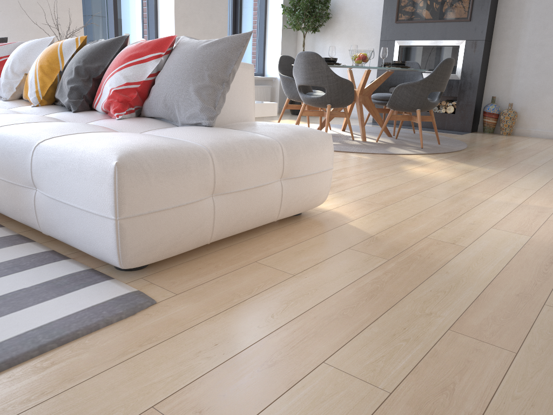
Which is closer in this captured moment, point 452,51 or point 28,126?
point 28,126

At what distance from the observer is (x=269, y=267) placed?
1730mm

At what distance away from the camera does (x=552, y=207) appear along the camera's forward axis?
2.76 metres

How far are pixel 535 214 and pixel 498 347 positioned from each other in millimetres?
1589

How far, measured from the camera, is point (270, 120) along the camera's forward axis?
7067 millimetres

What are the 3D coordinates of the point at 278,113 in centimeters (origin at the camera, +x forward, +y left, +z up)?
(824, -3, 161)

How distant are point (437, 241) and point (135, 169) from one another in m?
1.33

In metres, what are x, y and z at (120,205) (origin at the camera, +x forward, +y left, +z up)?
(1.44, 0.47, 0.01)

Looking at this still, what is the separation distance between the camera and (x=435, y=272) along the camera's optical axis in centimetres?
176

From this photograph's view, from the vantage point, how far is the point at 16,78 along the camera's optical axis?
2.97 metres

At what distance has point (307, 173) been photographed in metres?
2.19

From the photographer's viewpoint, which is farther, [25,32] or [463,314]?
[25,32]

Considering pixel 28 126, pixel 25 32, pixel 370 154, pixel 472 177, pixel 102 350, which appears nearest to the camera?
pixel 102 350

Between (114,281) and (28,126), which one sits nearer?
(114,281)

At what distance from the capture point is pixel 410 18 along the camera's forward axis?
22.2ft

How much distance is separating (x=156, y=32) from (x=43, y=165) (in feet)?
17.7

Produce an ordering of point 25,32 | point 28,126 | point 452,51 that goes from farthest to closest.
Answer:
point 452,51, point 25,32, point 28,126

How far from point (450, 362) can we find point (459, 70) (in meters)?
6.11

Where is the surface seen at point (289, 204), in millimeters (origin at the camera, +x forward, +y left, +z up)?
(2145, -57, 13)

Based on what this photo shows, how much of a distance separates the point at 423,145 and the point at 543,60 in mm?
2492

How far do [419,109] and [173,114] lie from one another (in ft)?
10.8

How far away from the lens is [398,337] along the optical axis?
1.30 meters

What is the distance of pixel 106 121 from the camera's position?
2205mm
